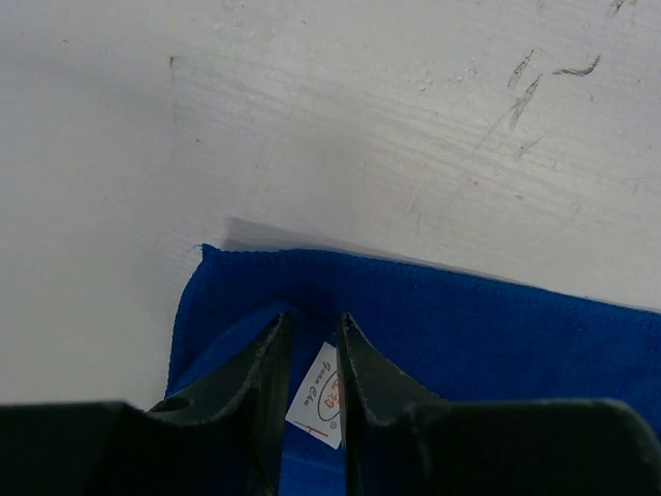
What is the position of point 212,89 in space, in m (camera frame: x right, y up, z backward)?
(-0.044, 0.057, -0.142)

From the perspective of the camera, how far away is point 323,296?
15.4cm

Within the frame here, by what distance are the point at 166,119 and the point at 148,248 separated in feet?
0.164

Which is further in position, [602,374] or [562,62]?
[602,374]

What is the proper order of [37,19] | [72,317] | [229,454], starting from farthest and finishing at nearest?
[72,317], [37,19], [229,454]

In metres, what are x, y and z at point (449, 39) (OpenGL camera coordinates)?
(0.039, 0.073, -0.138)

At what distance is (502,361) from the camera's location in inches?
6.51

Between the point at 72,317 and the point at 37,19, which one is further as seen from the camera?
the point at 72,317

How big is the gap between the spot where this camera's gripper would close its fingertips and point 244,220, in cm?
4.6

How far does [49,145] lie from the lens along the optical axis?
0.482 feet

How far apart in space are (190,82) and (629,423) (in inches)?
5.97

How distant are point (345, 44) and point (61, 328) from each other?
0.523 feet

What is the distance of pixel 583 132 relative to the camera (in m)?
0.146

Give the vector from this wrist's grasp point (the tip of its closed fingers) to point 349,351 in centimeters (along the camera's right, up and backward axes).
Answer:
(1.1, -0.1, 4.4)

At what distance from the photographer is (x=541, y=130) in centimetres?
14.5

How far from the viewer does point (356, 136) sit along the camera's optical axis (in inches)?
5.75

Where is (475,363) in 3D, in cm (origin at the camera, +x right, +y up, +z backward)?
(5.7, -4.6, -16.6)

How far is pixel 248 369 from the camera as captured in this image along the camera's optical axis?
9.1 cm

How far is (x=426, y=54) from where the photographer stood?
13.9 cm

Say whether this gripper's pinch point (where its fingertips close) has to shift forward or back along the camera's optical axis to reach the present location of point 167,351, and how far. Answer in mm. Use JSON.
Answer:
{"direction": "forward", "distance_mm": 21}

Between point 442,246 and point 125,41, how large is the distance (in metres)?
0.136

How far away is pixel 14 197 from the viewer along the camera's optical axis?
15.2cm

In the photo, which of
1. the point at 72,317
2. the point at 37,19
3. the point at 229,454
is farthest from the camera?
the point at 72,317

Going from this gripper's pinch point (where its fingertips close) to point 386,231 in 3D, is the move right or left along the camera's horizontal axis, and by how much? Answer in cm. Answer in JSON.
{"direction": "right", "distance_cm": 2.7}

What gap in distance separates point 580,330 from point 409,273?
0.075 m

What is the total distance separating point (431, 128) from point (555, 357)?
10.6 cm
